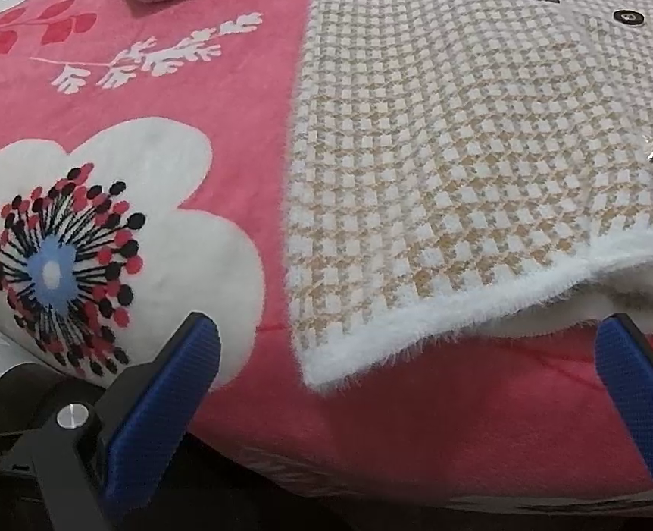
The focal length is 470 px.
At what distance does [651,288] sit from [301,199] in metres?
0.165

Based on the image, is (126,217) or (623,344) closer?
(623,344)

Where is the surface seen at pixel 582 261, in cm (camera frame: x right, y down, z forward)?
(10.0, 0.1, 16.6)

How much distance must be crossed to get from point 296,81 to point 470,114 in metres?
0.114

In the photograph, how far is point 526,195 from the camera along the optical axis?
0.194 metres

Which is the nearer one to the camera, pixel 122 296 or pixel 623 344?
pixel 623 344

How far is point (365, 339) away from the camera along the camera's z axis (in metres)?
0.172

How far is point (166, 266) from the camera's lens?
227 millimetres

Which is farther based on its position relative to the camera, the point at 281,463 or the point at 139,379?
the point at 281,463

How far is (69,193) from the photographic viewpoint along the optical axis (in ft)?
0.825

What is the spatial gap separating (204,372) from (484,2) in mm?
292

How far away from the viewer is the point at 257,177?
0.804ft

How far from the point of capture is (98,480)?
0.235 feet

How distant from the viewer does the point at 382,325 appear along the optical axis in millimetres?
171

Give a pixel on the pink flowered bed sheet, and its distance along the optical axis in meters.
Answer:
(137, 76), 0.310 meters

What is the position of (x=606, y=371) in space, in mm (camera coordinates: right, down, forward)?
(72, 31, 105)

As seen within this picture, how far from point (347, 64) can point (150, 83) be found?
14.4 cm

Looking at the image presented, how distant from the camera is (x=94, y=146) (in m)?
0.272
